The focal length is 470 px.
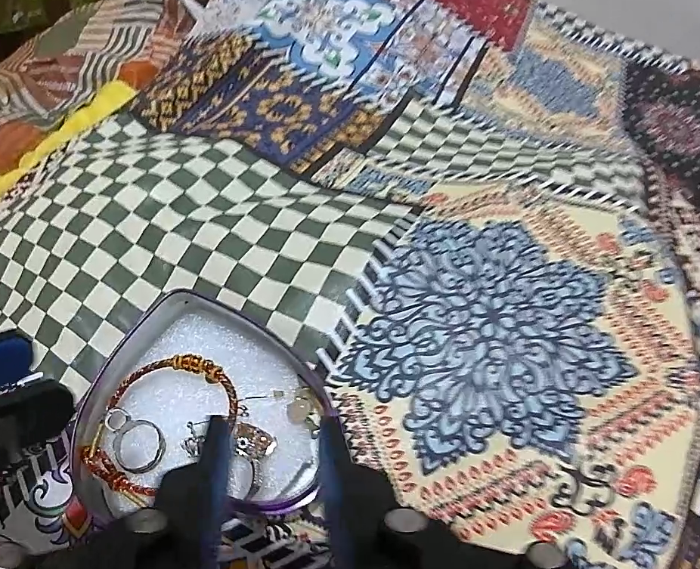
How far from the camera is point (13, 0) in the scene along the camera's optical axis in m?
0.958

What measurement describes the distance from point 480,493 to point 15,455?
0.154 metres

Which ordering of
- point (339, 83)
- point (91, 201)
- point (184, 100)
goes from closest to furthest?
1. point (91, 201)
2. point (184, 100)
3. point (339, 83)

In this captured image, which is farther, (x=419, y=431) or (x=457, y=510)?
(x=419, y=431)

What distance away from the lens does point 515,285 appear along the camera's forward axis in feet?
0.705

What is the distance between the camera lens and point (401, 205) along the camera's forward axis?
266 millimetres

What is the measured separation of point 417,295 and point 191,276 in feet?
0.359

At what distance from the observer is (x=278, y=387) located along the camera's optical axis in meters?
0.169

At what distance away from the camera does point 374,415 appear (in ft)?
0.612

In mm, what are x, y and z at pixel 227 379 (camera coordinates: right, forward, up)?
(-46, 169, -36)

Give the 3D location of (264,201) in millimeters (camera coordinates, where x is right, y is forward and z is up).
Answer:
(-47, 257, 47)

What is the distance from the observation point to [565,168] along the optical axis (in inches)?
11.39

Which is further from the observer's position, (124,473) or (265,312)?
(265,312)

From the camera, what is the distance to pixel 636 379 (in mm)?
177

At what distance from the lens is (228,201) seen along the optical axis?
258mm

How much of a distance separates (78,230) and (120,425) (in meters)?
0.121

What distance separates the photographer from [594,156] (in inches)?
12.52

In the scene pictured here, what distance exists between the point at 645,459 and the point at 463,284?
11.3cm

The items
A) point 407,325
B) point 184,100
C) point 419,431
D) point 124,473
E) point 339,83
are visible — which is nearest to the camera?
point 124,473

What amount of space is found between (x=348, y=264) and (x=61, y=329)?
0.144 metres

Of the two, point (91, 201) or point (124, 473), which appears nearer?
point (124, 473)

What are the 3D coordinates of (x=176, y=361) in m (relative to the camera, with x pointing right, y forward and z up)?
(-0.068, 0.175, -0.030)

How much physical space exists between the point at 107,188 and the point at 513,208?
23.4cm
